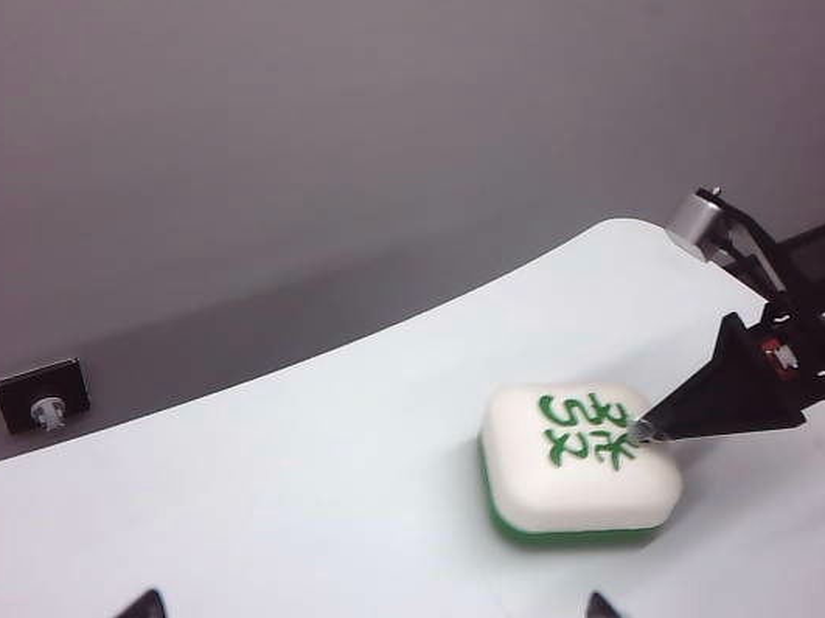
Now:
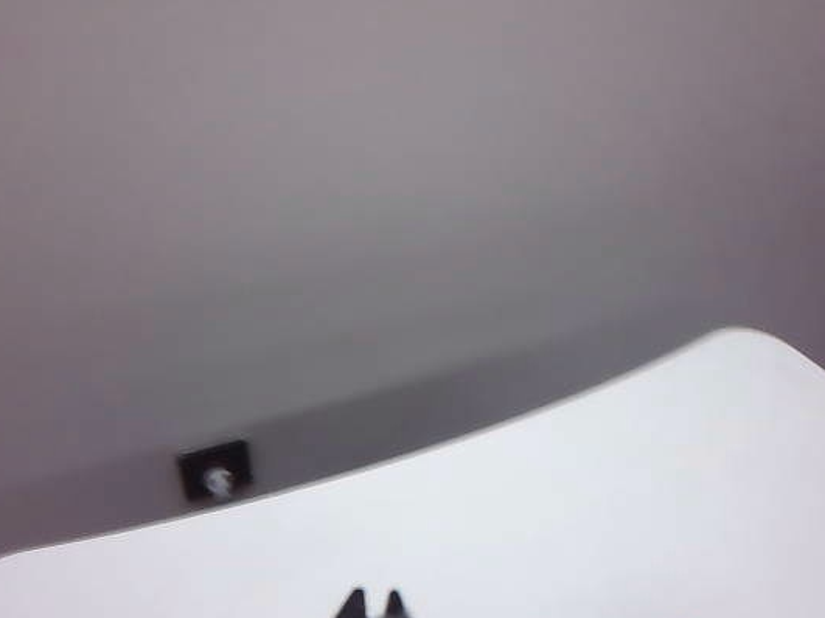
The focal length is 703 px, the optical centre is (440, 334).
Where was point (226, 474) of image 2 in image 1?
[55, 401]
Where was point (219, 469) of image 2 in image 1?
[47, 396]
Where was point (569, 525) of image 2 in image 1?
[460, 432]
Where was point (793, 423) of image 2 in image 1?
[672, 311]
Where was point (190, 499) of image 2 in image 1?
[14, 432]
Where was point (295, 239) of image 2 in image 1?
[117, 120]
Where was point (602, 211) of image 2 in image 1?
[469, 96]
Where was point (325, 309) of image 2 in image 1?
[161, 206]
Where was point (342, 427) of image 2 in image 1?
[193, 341]
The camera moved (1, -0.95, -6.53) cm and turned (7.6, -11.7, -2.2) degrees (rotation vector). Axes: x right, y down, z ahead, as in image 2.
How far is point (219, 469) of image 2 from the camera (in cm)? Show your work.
In image 1: (47, 396)
Lens distortion: small
With the camera's turn undone = (47, 396) rotated by (-7.6, 11.7, 2.2) degrees = (210, 471)
Shift in x = 210 - 219 = -9 px, too small to triangulate
Depth by eye ≈ 94.6 cm
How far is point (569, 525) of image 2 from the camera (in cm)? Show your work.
In image 1: (460, 432)
Lens distortion: small
With the camera's turn undone = (460, 432) rotated by (-7.6, 11.7, 2.2) degrees = (604, 537)
Shift in x = 604 - 569 = 35 px
Pixels from centre = 604 - 440 = 164 px
Depth = (focal length · move right - pixels from centre · move ahead) / shift = (703 · 1 - 164 · (-6.53)) / 35 = (703 - (-1070.92)) / 35 = 1773.92 / 35 = 50.7 cm
